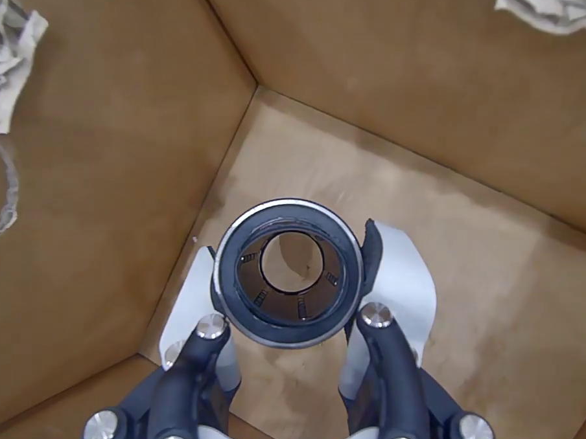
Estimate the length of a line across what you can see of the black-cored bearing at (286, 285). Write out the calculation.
Actual span ≈ 4.8 cm
Opposite edges: (279, 347), (297, 199)
Span in the image = sqrt((297 - 279)^2 + (347 - 199)^2) = 149 px
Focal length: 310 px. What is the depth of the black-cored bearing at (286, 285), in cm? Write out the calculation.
Depth = focal length * actual span / span in the image = 310 * 4.8 / 149 = 10.0 cm
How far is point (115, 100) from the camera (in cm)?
11.6
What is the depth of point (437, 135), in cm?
14.5
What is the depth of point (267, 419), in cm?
21.5
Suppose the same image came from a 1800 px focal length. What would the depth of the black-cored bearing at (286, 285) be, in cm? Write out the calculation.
Depth = focal length * actual span / span in the image = 1800 * 4.8 / 149 = 58.0 cm
